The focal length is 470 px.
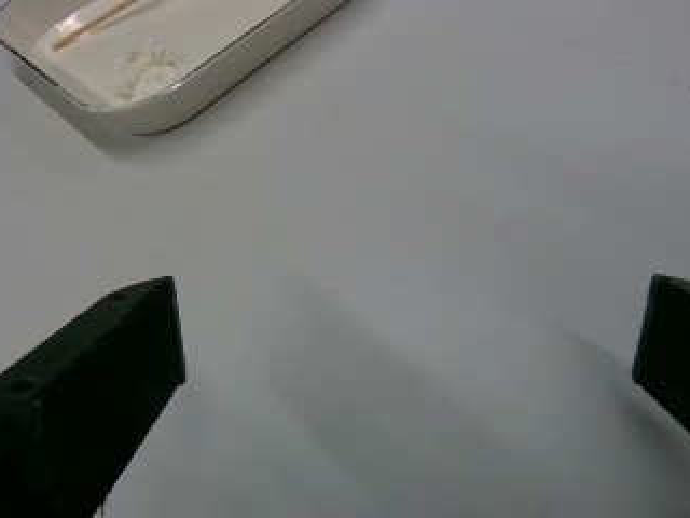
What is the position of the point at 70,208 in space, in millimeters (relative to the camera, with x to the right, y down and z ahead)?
(-100, -19, 174)

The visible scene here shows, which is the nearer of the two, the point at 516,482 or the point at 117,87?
the point at 516,482

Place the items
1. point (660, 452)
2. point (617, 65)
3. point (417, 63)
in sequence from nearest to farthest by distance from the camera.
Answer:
point (660, 452), point (617, 65), point (417, 63)

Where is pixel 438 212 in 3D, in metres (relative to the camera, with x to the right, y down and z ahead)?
(0.028, -0.014, 0.137)

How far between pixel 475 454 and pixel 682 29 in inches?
6.43

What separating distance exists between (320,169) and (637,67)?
112mm

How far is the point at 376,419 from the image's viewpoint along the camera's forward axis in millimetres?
108

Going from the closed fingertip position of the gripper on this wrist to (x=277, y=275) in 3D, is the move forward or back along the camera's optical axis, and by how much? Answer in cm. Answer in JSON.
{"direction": "forward", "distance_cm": 2.5}

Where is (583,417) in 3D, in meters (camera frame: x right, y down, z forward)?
(0.052, 0.034, 0.099)

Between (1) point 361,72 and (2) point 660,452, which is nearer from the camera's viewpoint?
(2) point 660,452

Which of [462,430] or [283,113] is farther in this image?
[283,113]

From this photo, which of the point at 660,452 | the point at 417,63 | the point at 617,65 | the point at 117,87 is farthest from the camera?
the point at 117,87

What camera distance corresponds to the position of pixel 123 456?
0.072m

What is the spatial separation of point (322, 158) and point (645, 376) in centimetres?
11.3

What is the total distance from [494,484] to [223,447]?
6.2cm

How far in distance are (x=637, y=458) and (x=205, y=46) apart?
21.7 cm

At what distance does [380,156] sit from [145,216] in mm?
83

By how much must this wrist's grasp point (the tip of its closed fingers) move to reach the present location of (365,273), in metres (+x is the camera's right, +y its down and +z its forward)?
(-0.008, -0.003, 0.019)

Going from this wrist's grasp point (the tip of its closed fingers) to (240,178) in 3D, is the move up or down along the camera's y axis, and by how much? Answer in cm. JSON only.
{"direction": "up", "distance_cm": 3.4}

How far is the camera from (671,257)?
0.114 m

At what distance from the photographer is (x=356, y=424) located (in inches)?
4.28

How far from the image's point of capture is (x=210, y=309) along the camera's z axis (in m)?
0.136

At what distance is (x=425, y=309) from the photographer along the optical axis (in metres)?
0.121

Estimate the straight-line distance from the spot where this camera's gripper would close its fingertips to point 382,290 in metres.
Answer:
0.016

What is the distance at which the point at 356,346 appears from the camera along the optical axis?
12.0 cm

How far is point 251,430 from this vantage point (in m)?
0.113

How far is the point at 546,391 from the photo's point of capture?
0.103 m
